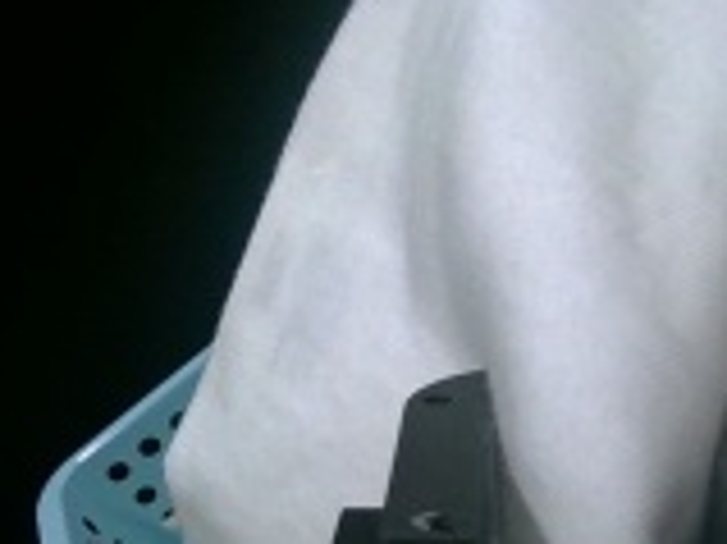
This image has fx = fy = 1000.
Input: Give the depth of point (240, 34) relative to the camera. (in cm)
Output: ~96.2cm
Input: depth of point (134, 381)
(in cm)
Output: ~109.0cm
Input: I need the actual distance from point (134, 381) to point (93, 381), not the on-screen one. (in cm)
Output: ~4.2cm
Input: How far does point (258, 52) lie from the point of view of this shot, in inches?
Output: ~38.5in
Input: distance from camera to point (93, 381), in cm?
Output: ~107.4cm
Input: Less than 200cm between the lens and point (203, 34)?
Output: yes
